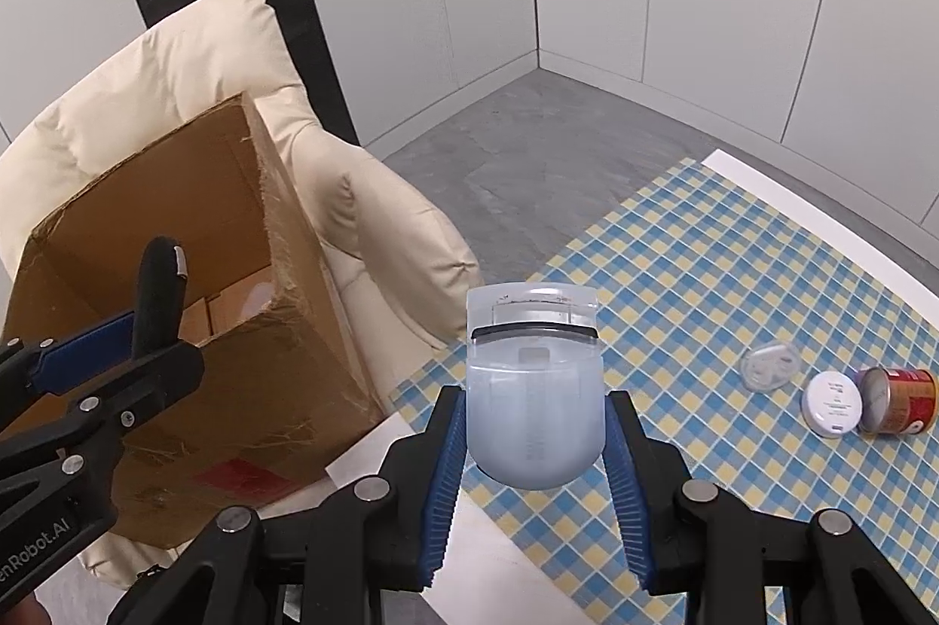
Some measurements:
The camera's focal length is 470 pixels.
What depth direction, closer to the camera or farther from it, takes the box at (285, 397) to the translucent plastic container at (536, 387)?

closer

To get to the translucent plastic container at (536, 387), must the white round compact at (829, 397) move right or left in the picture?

left

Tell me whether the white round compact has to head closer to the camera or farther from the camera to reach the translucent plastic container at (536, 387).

closer

